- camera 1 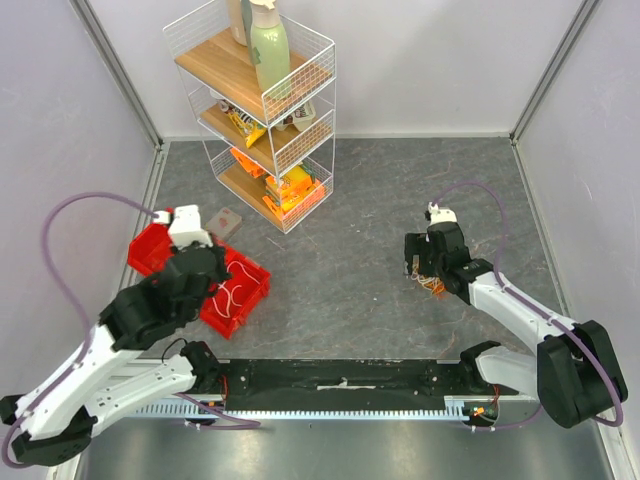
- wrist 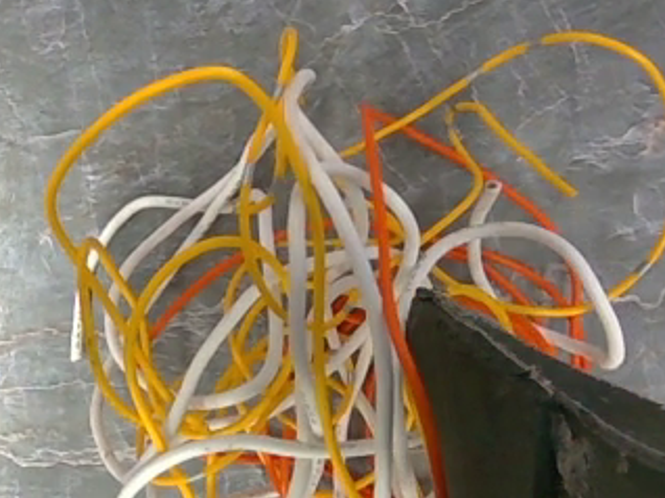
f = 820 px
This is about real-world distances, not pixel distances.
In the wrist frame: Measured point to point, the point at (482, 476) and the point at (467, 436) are 0.3 inches apart.
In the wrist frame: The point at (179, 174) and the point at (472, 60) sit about 2.9 inches from each other.
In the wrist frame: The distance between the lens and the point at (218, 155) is 7.5 inches.
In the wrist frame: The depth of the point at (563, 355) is 8.0 inches.
